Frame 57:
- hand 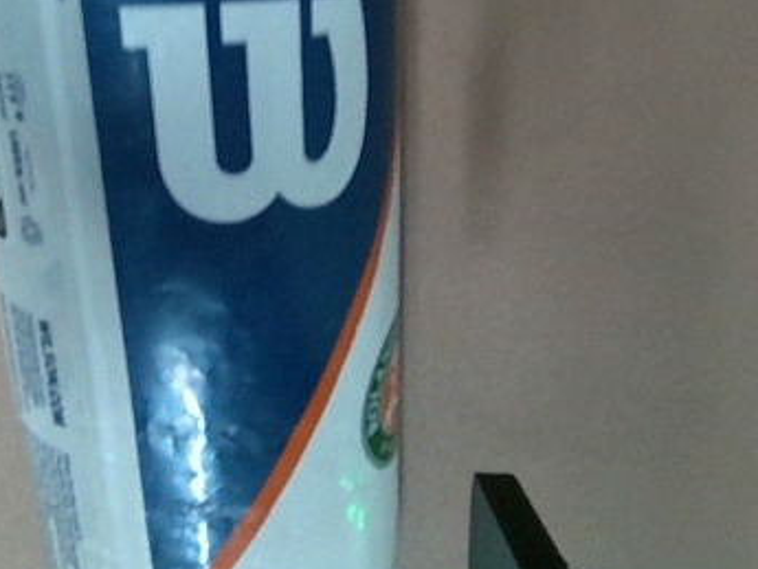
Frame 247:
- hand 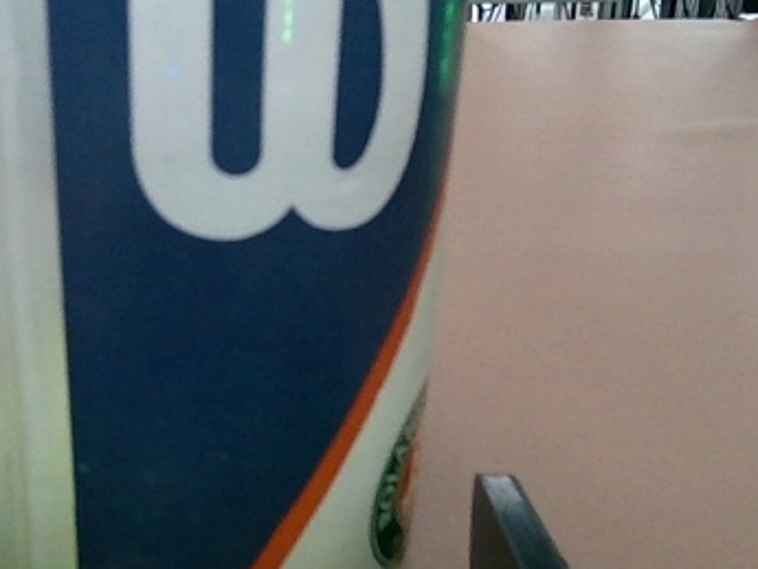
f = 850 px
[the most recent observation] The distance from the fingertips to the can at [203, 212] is 9.4 centimetres.
